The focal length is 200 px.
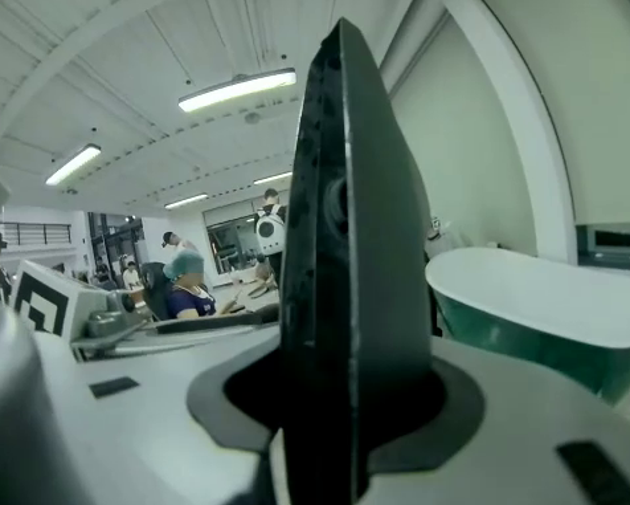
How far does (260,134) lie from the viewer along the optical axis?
9.856 feet

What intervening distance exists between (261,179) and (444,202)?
166.68 inches

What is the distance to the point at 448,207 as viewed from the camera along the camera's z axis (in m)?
1.738

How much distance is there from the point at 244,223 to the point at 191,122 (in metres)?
3.053

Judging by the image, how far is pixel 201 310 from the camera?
1.174 metres

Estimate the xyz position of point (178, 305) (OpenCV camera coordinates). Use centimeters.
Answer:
(-80.9, 32.7, 108.6)

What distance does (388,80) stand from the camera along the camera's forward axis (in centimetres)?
175.0

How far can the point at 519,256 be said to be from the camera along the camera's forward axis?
2.877ft

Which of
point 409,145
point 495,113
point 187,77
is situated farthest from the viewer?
point 409,145

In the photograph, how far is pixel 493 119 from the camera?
35.70 inches

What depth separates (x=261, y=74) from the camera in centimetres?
137.9

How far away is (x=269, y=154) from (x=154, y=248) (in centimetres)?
393.5

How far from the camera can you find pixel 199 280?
1250 millimetres

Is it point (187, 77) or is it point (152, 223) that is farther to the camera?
point (152, 223)

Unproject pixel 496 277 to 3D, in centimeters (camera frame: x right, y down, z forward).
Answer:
(110.1, 19.3, 94.5)

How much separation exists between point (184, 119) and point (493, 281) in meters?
3.550

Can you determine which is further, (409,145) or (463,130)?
(409,145)

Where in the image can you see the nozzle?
(351, 269)
